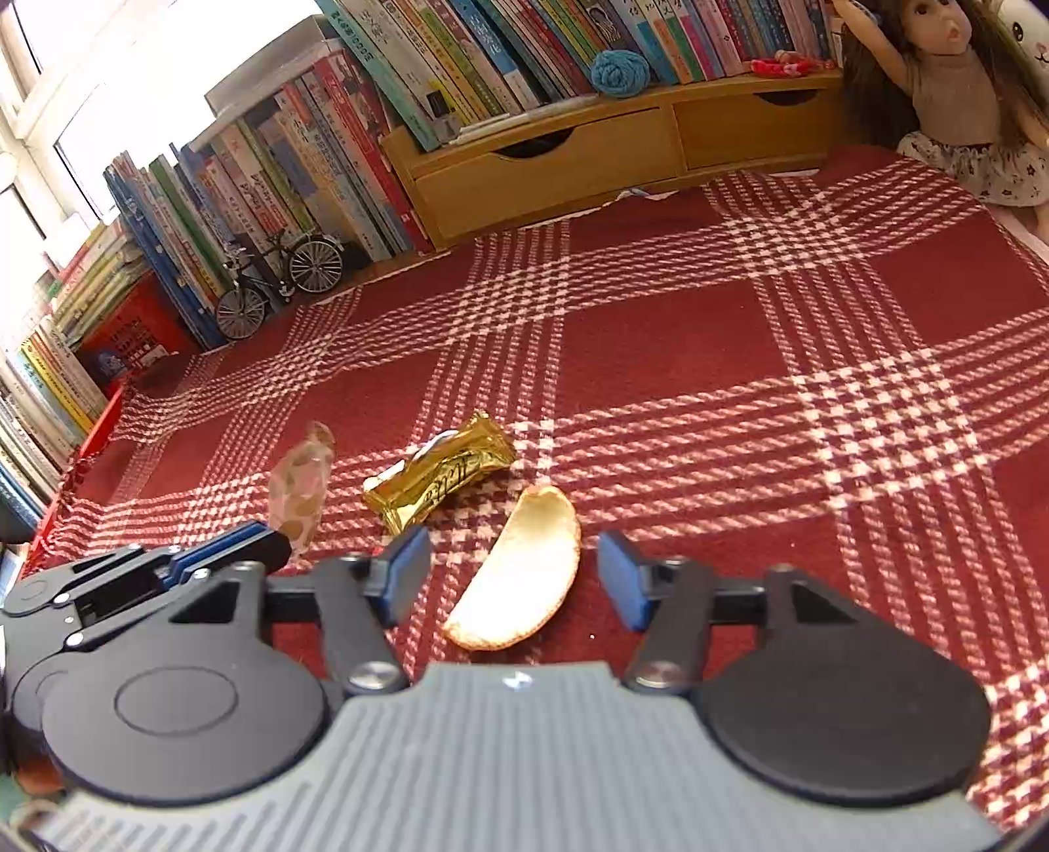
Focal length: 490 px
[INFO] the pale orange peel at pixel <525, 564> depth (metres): 0.184
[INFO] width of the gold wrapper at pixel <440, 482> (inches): 1.0
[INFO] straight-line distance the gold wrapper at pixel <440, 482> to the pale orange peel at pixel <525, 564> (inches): 2.4
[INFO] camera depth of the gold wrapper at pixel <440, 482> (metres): 0.221
